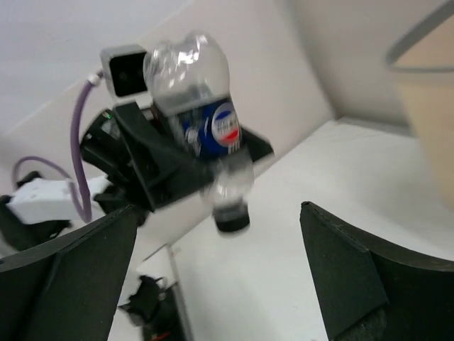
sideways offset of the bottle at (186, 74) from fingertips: left by 2.4 cm
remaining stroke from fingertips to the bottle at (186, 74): 10.2 cm
